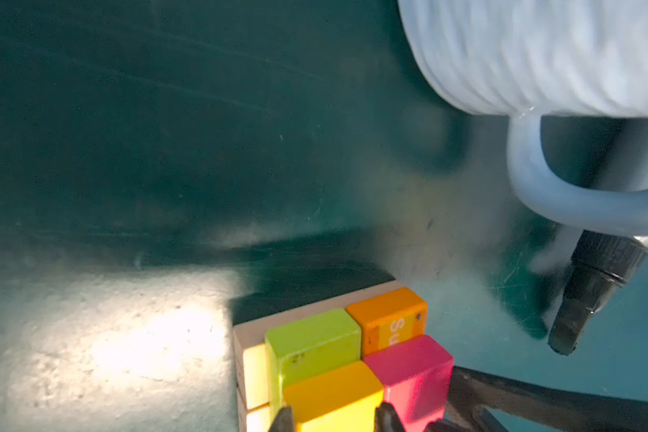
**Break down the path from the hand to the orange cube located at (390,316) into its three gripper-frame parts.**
Right 22 mm / up 0 mm / forward 39 mm.

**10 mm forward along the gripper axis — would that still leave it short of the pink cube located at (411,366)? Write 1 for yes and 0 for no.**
1

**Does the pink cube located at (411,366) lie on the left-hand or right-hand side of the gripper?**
Right.

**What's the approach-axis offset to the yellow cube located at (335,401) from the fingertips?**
13 mm.

